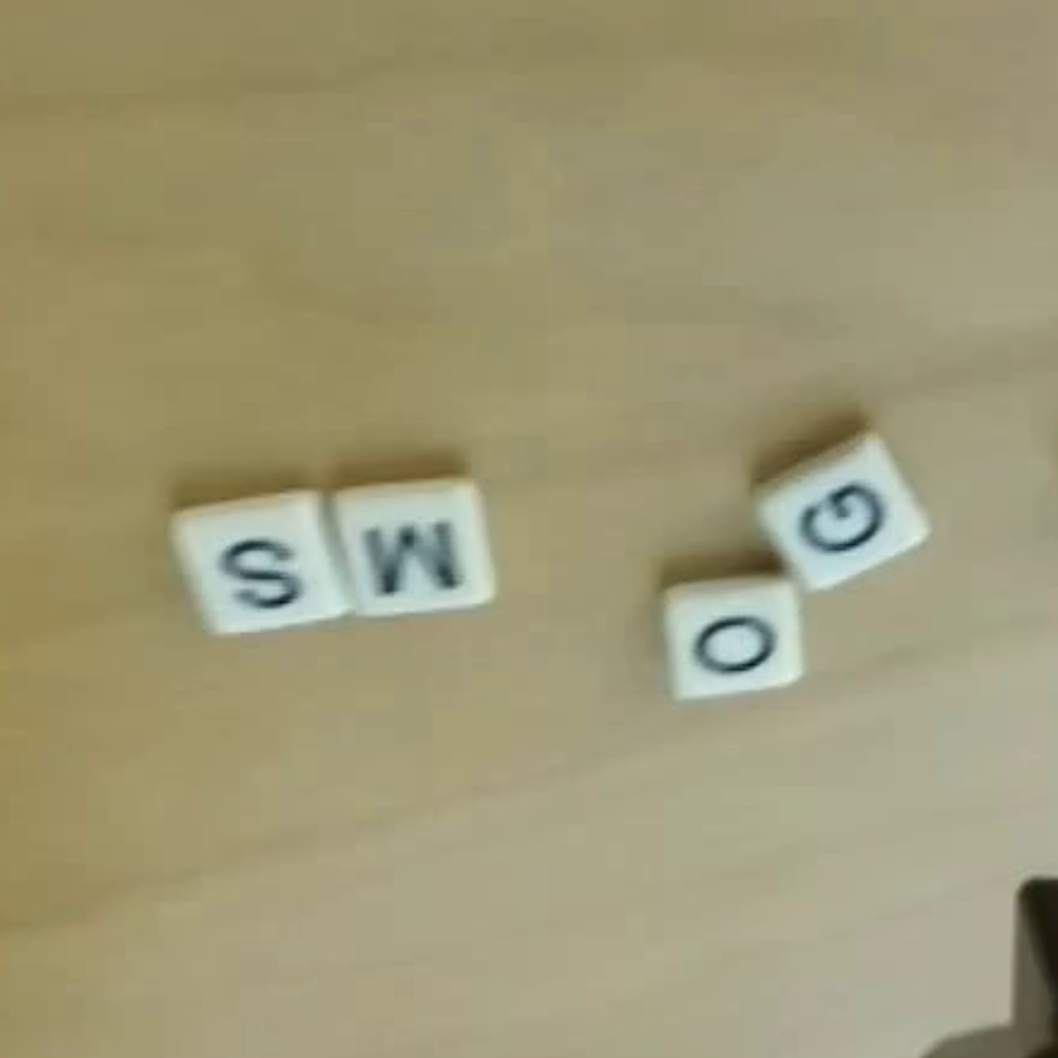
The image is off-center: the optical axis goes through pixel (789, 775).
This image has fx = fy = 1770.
Question: Give the position of the white tile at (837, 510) in the camera frame (x forward, y left, z up), in millimeters.
Answer: (238, -6, 36)

